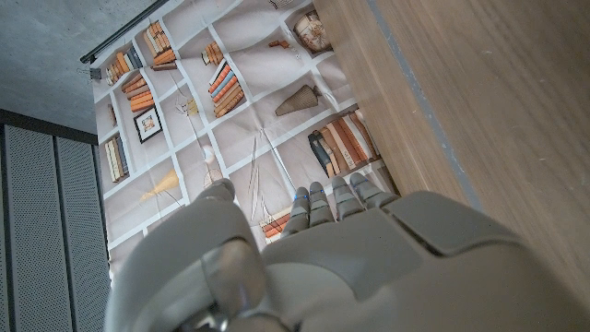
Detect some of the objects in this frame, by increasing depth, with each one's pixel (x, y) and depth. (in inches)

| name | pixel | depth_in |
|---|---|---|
| bookshelf print backdrop | [161, 142] | 26.5 |
| black curtain rod | [90, 57] | 34.4 |
| gray perforated panel | [86, 245] | 43.0 |

